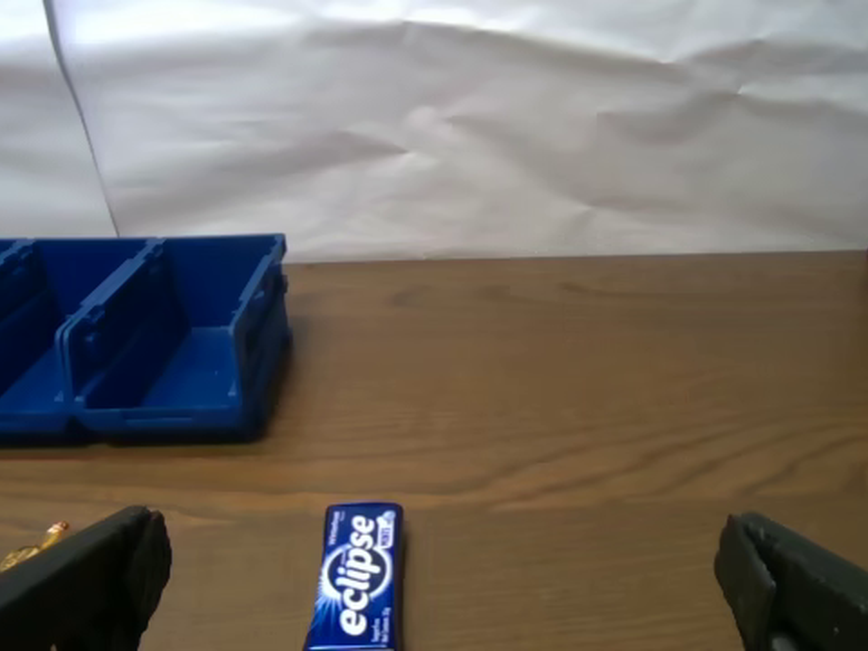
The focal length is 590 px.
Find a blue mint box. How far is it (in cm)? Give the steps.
Location: (357, 595)
Edges: (318, 575), (399, 578)
Size in pixels = √((399 − 318)² + (578 − 575)²) = 81 px
True size ≈ 3.6 cm
Depth = focal length × true size / size in pixels = 590 × 3.6 / 81 = 26.2 cm
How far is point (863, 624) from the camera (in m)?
0.068
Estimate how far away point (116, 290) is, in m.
0.371
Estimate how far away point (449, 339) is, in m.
0.486
